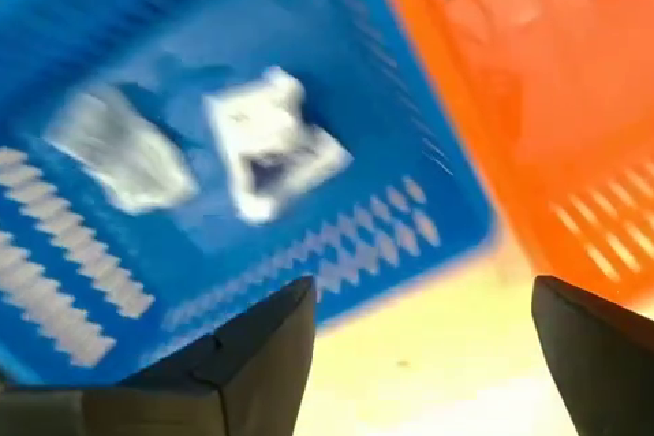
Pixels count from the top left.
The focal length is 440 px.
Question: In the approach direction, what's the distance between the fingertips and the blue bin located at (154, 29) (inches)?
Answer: 2.3 in.

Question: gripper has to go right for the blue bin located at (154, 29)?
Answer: No.

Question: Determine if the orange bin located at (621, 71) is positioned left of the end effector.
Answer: No.

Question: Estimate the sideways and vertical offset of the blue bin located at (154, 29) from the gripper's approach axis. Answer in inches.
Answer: 3.3 in to the left / 2.5 in up.

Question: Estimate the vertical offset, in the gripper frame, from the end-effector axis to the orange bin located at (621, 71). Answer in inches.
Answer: 2.0 in up.

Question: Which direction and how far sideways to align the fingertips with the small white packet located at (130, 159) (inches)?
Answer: 4.0 in to the left.

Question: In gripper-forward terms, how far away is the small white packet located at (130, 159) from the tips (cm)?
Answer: 5.9 cm.

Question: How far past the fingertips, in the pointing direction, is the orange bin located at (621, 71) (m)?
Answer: 0.063 m.

